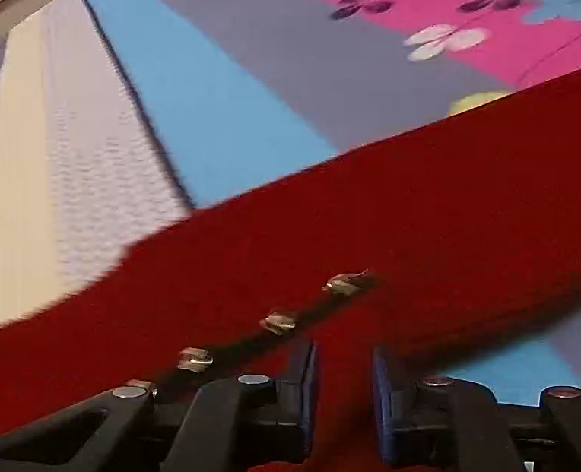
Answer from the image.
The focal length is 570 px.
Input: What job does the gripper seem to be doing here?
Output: Handling a garment, perhaps to fold it.
Input: Find the difference in distance from the camera, the spot at pixel (176, 140) versus the spot at pixel (198, 193).
Output: 0.065m
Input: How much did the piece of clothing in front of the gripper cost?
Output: Can't tell from the photo.
Input: Which has the larger depth value, the flowered bedspread at pixel (236, 90) or the dark red knit cardigan at pixel (501, 206)?
Output: the flowered bedspread
Input: Camera distance of the spot at pixel (122, 188)?
Output: 0.447m
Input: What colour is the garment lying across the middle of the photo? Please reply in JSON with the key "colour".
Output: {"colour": "dark red"}
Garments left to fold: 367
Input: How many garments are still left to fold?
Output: 367 garments
Input: What distance is there between the spot at pixel (198, 193) and the flowered bedspread at pixel (236, 90)?
Output: 0.131m
